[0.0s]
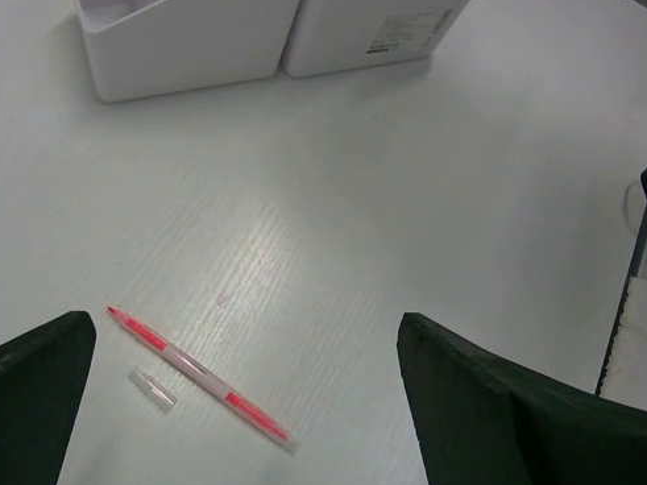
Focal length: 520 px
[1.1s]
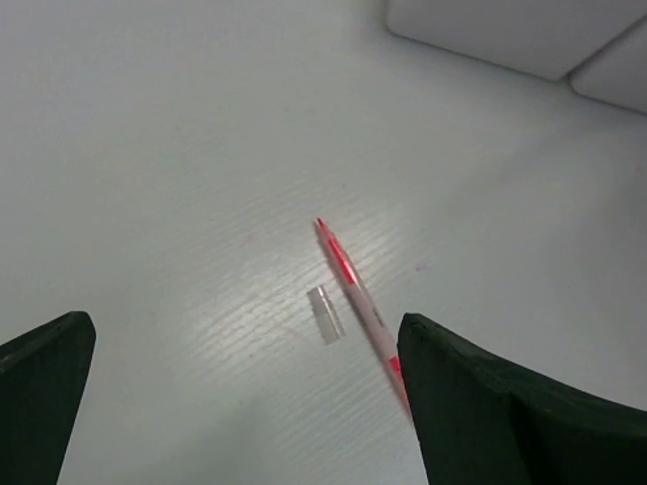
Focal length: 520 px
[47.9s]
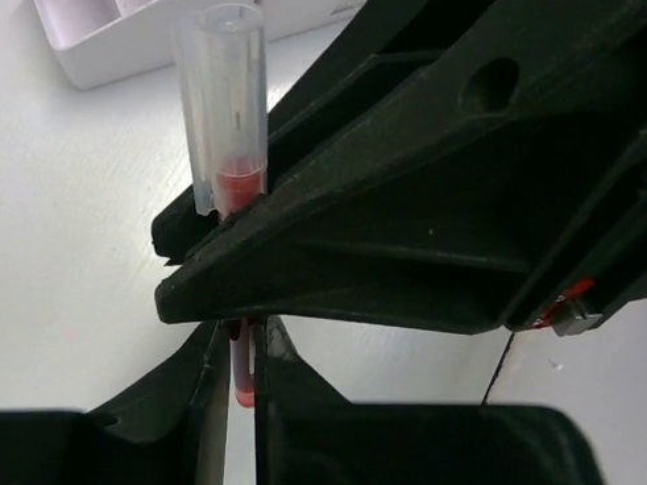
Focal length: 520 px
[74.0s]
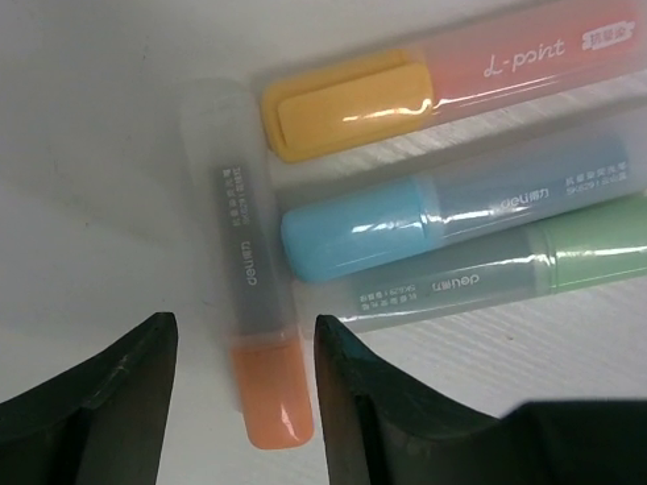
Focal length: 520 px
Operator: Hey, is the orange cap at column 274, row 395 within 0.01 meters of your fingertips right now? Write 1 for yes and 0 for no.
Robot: 0
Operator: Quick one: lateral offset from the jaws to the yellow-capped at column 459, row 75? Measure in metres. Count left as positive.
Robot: -0.058
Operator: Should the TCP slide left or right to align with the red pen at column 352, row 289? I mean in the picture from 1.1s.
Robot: right
